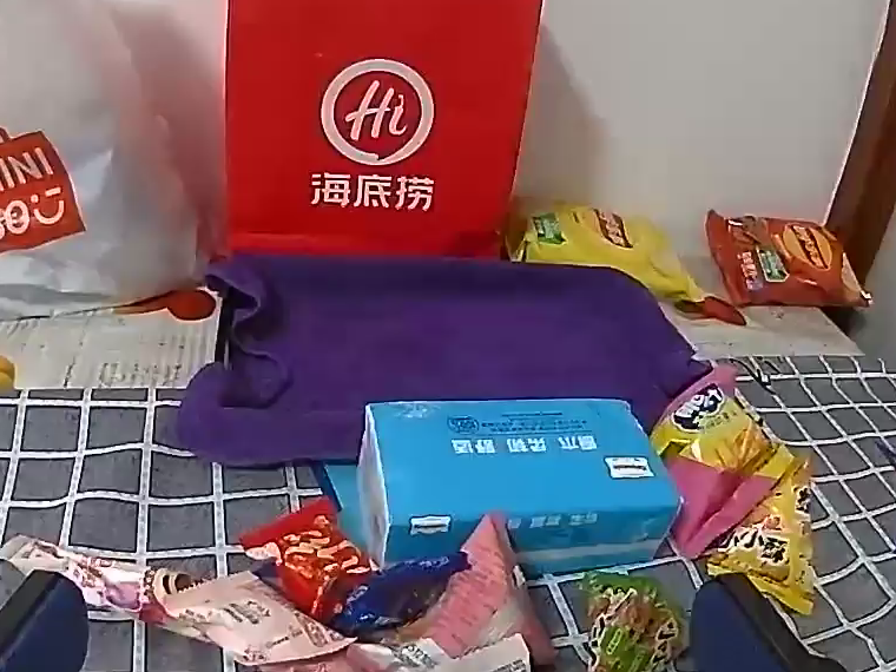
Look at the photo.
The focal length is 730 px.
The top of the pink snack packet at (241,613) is 3.4 cm above the table.
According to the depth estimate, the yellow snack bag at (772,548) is 35.7 cm from the camera.
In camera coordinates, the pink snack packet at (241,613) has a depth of 29.4 cm.
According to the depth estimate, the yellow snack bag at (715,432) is 38.6 cm from the camera.
